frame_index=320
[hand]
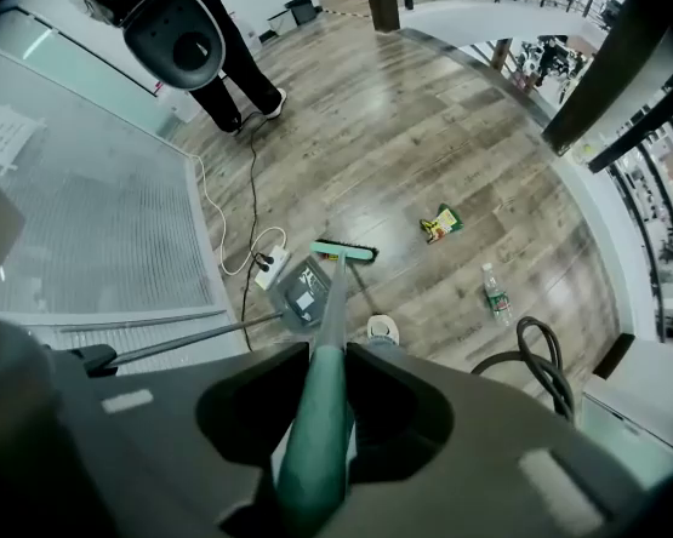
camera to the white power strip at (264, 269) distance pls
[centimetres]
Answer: 82.8cm, roughly.
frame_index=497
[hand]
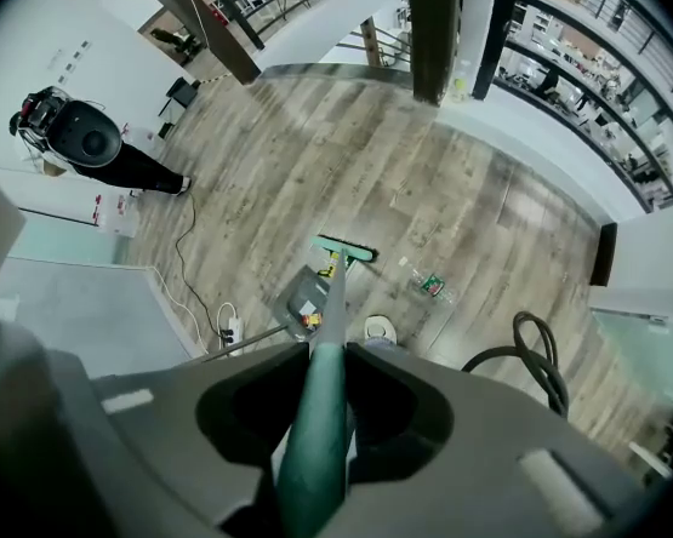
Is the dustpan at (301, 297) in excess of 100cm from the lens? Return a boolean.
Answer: false
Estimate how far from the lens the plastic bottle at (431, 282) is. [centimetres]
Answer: 61.4cm or so.
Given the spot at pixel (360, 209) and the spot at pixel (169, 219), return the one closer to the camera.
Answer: It's the spot at pixel (360, 209).
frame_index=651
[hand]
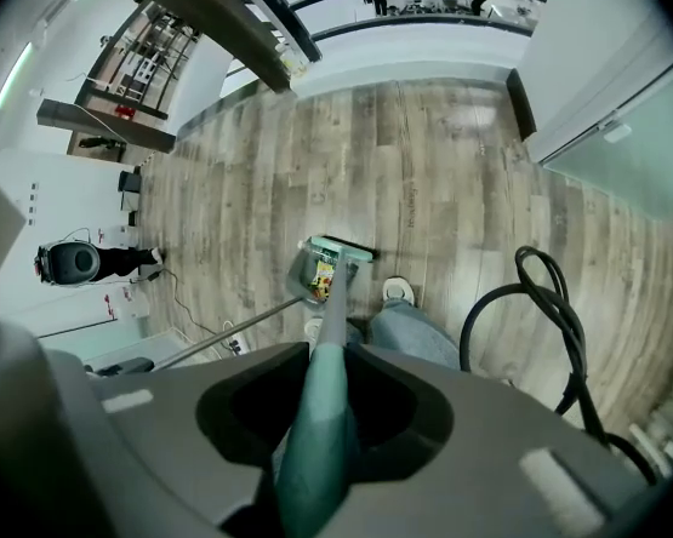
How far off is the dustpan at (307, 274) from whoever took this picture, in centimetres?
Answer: It's roughly 84.8cm from the lens.
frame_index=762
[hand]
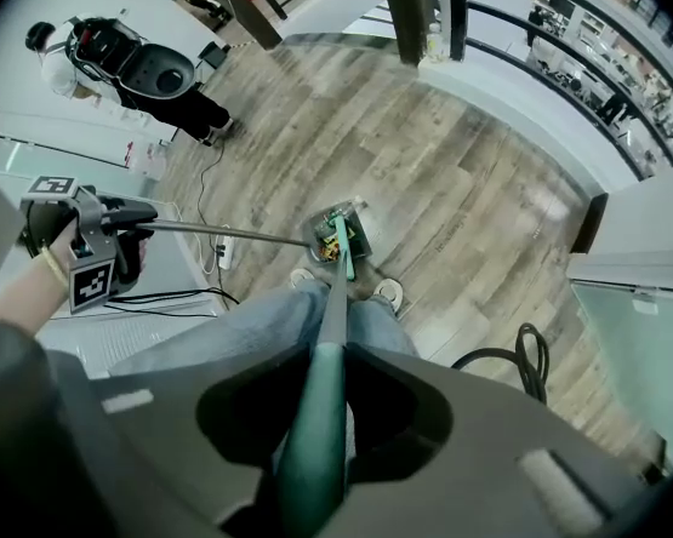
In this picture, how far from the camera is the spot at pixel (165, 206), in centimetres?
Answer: Roughly 147.4cm.
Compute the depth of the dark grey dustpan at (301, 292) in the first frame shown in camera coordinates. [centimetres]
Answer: Maybe 81.9cm.
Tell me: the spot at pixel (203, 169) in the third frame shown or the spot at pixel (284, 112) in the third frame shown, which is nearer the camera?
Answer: The spot at pixel (284, 112) in the third frame shown, it seems.
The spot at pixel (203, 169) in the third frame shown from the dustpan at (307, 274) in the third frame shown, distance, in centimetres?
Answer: Looks like 117.1cm.
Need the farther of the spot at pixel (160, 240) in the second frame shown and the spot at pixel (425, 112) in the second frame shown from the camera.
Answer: My answer is the spot at pixel (160, 240) in the second frame shown.
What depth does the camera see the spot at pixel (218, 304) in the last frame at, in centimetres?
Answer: The spot at pixel (218, 304) in the last frame sits about 115.9cm away.
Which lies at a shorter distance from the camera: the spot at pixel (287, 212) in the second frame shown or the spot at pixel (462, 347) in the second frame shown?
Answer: It looks like the spot at pixel (462, 347) in the second frame shown is nearer.
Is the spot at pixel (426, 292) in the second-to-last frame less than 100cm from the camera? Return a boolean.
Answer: true
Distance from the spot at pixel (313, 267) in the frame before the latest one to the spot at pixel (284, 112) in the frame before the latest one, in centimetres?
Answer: About 87.5cm apart.
